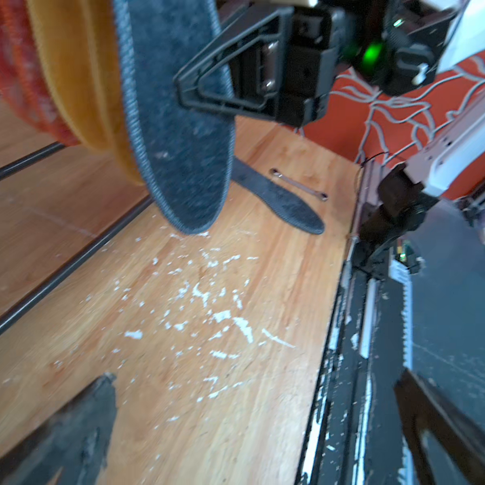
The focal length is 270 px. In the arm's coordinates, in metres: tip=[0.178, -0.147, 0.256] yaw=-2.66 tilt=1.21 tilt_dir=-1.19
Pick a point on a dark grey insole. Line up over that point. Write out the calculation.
Dark grey insole: pixel (177, 126)
Going straight down, the gripper lands at: (184, 456)
Gap right in the image ≈ -0.045 m
Gap up in the image ≈ 0.121 m
Image right, in the arm's axes = (cos(yaw), sin(yaw)) = (cos(-2.66), sin(-2.66)) = (-0.886, -0.463)
Image up, in the arm's axes = (-sin(yaw), cos(yaw)) = (0.463, -0.886)
Move = gap right * image right + gap up * image up = -0.045 * (-0.886, -0.463) + 0.121 * (0.463, -0.886) = (0.096, -0.086) m
New position = tip + move = (0.178, -0.147) + (0.096, -0.086) = (0.274, -0.233) m
Length of the move = sqrt(0.096^2 + (-0.086)^2) = 0.129 m
Lined up before moving (within 0.02 m)? 0.129 >= 0.02, so no
